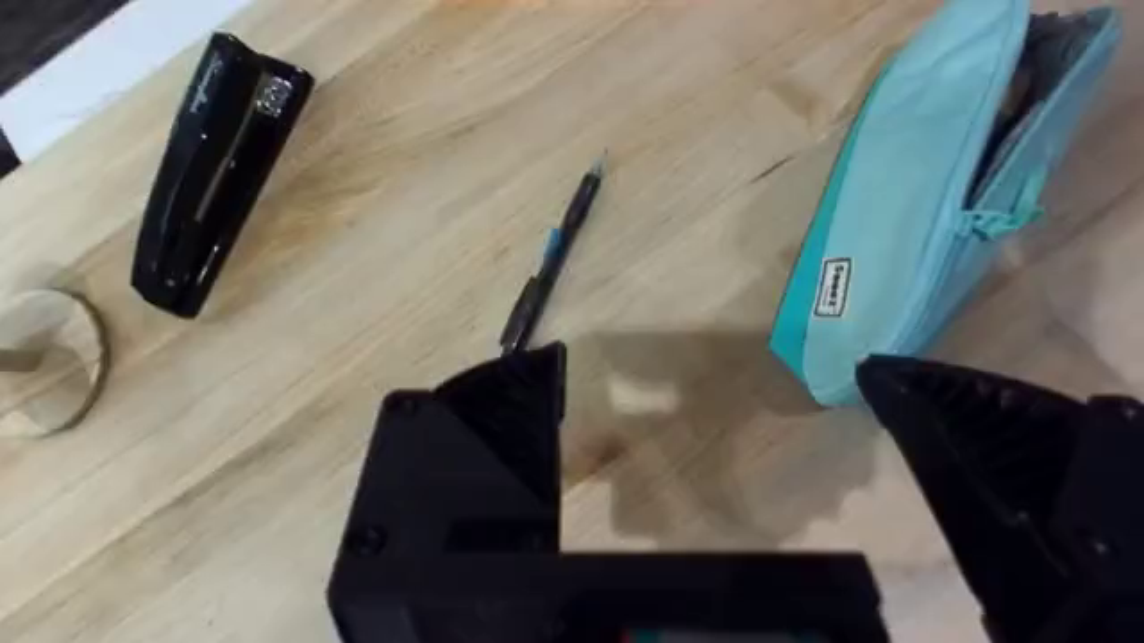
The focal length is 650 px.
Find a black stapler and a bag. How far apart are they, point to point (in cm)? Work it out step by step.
Black stapler: at (247, 91), depth ≈ 40.7 cm
Bag: at (962, 127), depth ≈ 31.1 cm
Gap in the image plane ≈ 39.2 cm
Depth gap = 40.7 − 31.1 = 9.6 cm
Total distance = √(gap in the image plane² + depth gap²) = √(39.2² + 9.6²) = 40.4 cm
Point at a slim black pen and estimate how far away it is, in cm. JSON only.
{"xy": [542, 283], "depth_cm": 40.2}
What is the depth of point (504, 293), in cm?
41.0
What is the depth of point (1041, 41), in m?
0.346
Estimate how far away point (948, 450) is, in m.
0.153
